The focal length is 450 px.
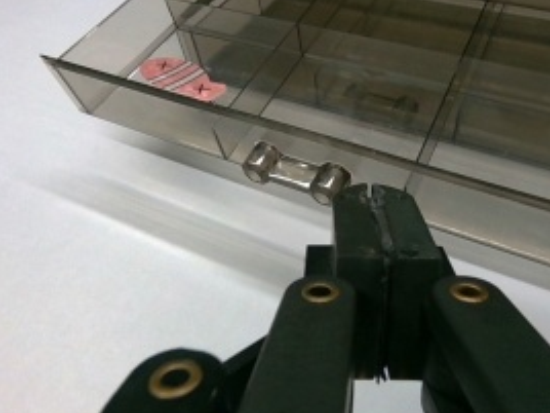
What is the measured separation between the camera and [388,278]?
7.6cm

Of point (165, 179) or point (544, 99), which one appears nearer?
point (544, 99)

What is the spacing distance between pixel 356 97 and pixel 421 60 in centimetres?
4.1

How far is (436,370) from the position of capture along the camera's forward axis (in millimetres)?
71

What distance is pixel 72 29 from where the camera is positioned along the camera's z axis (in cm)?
32.1

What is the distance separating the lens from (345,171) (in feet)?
0.437

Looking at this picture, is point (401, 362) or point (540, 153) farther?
point (540, 153)

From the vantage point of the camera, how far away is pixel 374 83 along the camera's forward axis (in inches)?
7.77

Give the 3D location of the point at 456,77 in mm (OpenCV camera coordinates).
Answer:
(75, -53, 175)

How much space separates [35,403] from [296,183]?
0.111 m

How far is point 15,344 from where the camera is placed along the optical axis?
0.567 ft

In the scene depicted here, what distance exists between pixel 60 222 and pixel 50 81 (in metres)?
0.117

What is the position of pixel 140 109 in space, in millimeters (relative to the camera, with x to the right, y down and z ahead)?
(-50, -37, 175)

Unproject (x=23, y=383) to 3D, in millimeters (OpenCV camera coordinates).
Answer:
(-84, 59, 163)

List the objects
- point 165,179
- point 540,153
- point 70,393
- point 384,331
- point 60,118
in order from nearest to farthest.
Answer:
point 384,331, point 70,393, point 540,153, point 165,179, point 60,118

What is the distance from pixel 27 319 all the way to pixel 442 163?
0.588 feet

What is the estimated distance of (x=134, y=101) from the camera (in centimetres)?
17.3

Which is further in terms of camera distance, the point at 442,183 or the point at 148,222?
the point at 148,222

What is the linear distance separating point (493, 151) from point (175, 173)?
5.81 inches

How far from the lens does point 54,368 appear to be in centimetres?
16.4

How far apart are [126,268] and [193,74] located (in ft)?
0.281

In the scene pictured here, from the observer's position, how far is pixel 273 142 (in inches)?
5.84

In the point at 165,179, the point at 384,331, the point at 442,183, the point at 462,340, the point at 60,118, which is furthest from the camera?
the point at 60,118
